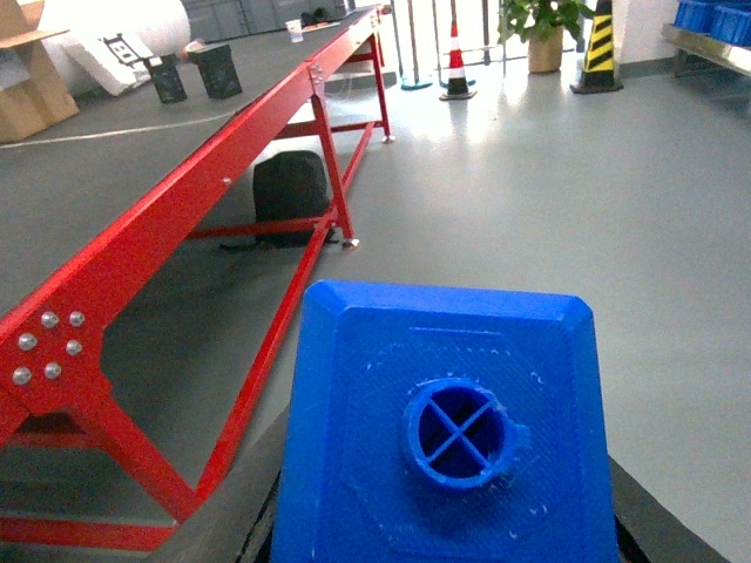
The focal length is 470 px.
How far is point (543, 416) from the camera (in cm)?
6.5
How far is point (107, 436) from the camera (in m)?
0.661
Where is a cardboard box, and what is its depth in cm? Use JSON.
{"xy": [35, 96], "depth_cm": 140.1}
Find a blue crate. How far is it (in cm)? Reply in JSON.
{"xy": [447, 431], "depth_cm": 6.4}
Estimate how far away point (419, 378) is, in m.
0.066
